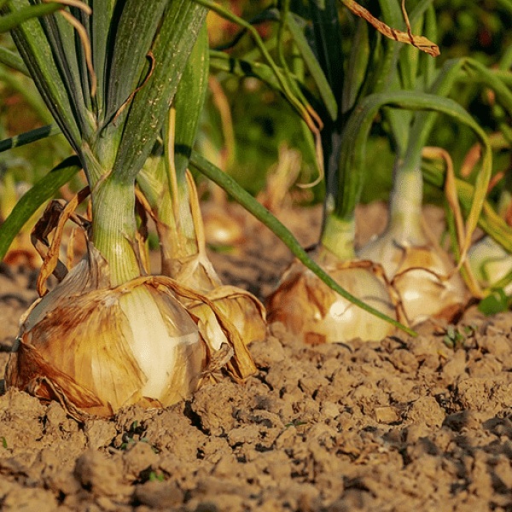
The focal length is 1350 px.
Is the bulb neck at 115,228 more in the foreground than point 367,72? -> Yes.
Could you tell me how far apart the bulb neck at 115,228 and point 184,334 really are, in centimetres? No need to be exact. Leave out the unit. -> 6
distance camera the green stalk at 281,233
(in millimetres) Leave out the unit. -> 645
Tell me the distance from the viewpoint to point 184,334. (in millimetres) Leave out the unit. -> 593
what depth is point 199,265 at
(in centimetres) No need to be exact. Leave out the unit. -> 66
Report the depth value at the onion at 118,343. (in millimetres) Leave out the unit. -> 577
